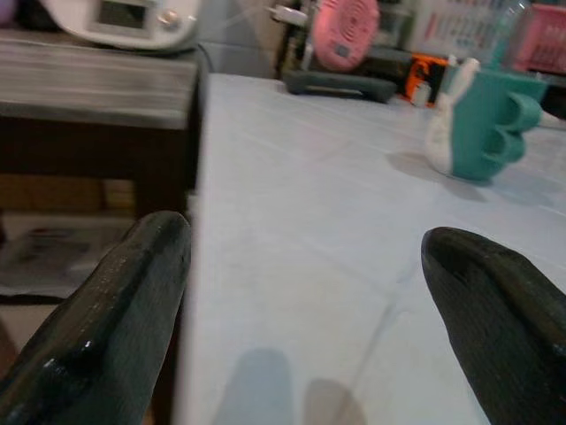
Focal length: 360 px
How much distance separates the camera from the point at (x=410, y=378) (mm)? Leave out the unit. 136
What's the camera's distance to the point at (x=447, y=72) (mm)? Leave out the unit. 335
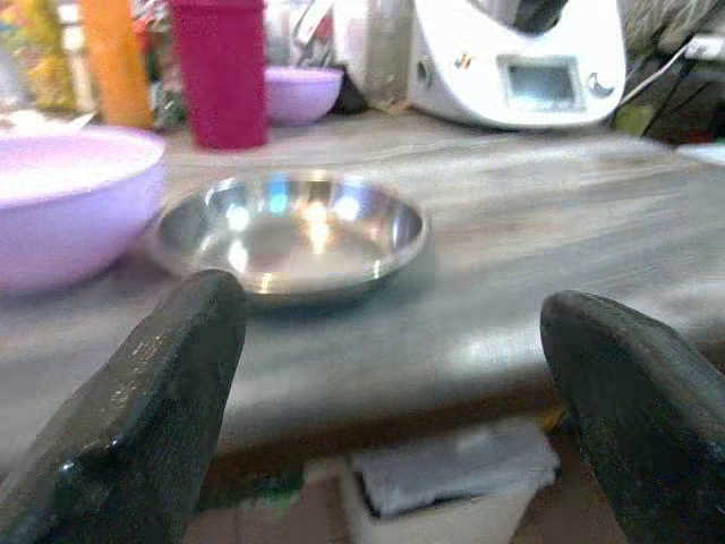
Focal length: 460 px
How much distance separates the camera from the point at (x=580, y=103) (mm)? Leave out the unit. 611
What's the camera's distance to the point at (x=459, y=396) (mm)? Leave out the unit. 212
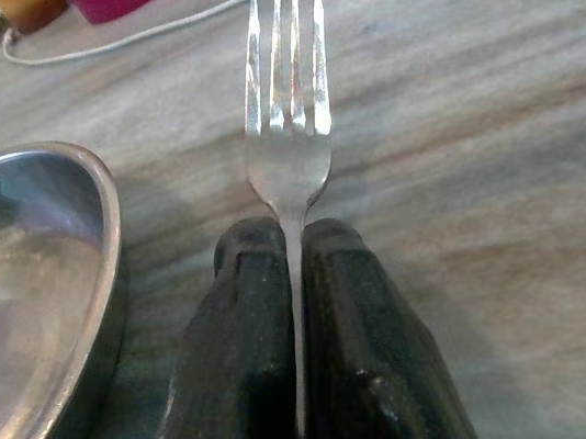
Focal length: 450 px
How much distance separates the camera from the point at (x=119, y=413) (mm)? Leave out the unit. 107
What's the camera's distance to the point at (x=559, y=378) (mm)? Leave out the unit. 80
